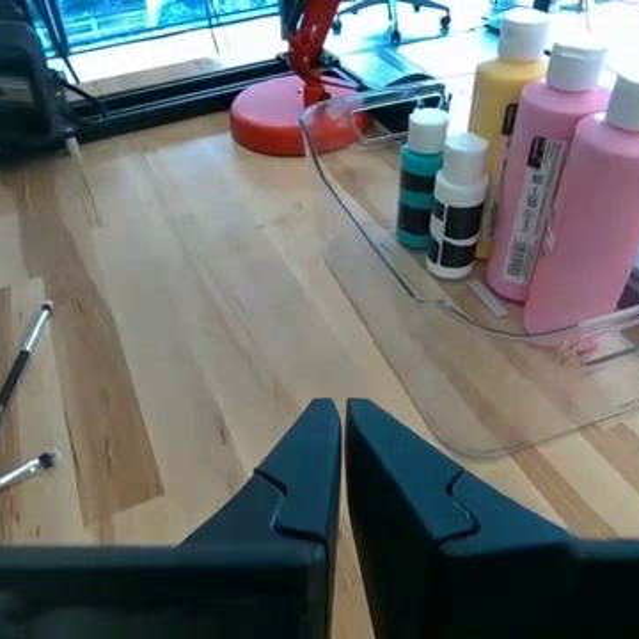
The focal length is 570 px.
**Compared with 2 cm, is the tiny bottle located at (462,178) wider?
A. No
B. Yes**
B. Yes

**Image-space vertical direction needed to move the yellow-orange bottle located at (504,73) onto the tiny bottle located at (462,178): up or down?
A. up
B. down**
B. down

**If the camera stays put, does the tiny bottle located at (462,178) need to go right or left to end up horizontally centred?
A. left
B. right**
A. left

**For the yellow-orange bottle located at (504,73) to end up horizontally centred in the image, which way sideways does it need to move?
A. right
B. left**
B. left

